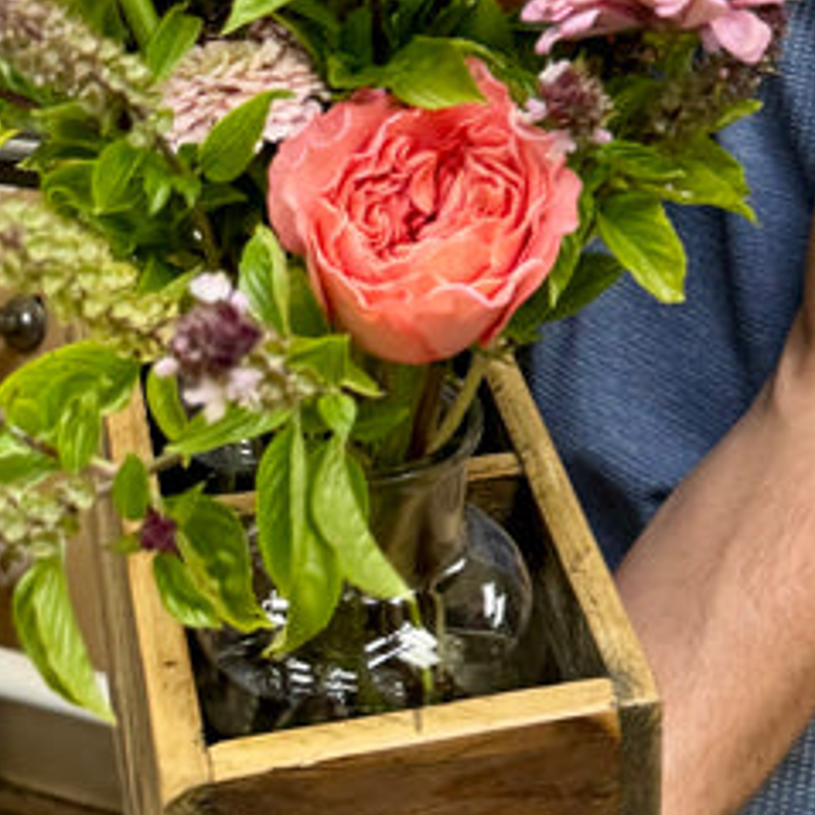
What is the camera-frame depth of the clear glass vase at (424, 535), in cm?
85.0
